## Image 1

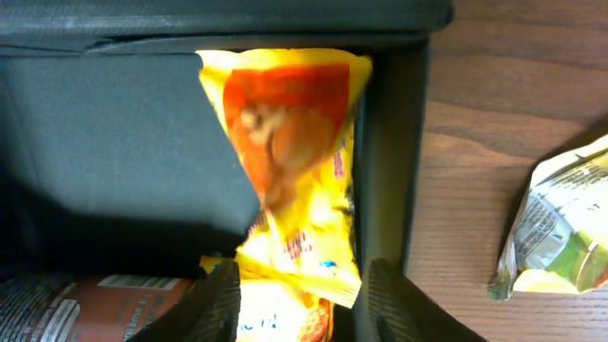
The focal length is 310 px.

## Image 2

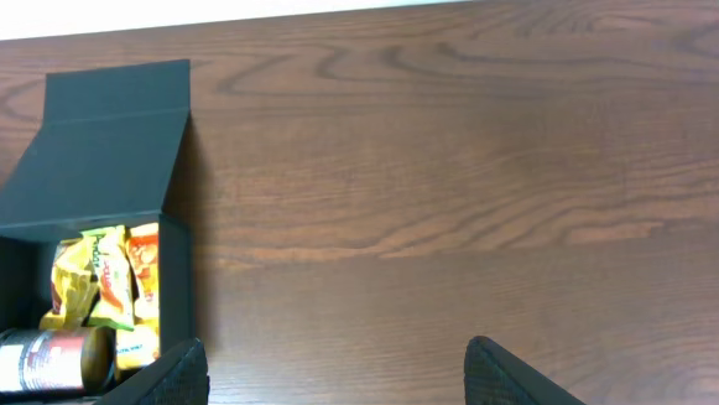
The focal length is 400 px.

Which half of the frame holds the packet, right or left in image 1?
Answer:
Right
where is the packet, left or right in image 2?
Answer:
Left
